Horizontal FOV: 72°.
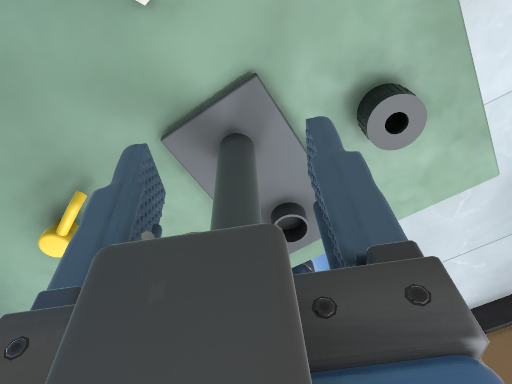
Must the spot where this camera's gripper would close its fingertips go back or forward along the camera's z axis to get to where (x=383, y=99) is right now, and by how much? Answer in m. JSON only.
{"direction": "forward", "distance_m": 0.117}

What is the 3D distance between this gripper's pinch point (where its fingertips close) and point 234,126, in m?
0.148

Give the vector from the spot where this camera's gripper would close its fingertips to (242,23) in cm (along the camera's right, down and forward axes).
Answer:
(0.1, -11.2, 10.9)

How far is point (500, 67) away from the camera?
3.384ft

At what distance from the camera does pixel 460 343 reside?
0.059 meters

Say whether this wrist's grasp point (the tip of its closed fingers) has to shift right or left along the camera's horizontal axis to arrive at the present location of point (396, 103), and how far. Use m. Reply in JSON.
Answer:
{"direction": "right", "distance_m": 0.120}

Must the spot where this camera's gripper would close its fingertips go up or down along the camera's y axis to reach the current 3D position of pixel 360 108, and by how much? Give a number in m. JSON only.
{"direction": "up", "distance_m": 0.056}

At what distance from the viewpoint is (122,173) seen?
0.434 feet

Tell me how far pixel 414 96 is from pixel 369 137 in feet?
0.146

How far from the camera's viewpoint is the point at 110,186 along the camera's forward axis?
0.413 ft

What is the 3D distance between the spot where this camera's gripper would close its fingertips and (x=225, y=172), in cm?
9.3

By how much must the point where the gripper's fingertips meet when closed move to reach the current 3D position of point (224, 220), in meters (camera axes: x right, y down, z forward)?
(-0.007, 0.031, 0.044)

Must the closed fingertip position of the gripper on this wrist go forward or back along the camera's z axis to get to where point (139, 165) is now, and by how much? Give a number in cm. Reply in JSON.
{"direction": "back", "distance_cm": 2.1}

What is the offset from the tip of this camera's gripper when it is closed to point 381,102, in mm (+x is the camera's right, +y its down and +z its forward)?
(108, -54, 117)

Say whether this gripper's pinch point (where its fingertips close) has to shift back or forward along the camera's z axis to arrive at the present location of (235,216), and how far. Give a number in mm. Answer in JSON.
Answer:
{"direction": "forward", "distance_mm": 45}

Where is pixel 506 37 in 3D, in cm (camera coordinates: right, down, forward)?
(69.9, -43.1, 98.7)

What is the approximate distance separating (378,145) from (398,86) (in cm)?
5.0

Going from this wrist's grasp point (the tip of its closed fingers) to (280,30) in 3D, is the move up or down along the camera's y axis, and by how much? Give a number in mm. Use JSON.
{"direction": "up", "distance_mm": 108}

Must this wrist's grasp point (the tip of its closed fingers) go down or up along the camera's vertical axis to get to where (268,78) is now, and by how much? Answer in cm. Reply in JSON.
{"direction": "up", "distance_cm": 7.7}

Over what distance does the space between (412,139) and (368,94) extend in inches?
2.05
